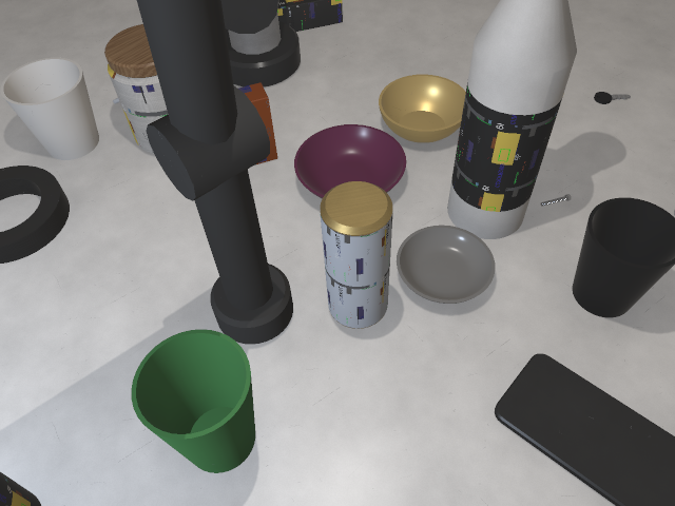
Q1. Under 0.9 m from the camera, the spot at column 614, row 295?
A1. Yes

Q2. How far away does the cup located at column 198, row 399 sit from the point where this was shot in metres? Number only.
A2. 0.450

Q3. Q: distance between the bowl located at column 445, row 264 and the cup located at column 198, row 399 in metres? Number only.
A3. 0.250

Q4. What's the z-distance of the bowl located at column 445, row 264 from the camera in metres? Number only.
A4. 0.547

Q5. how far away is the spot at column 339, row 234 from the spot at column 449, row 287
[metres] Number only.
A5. 0.161

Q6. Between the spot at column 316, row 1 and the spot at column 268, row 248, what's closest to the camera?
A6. spot at column 268, row 248

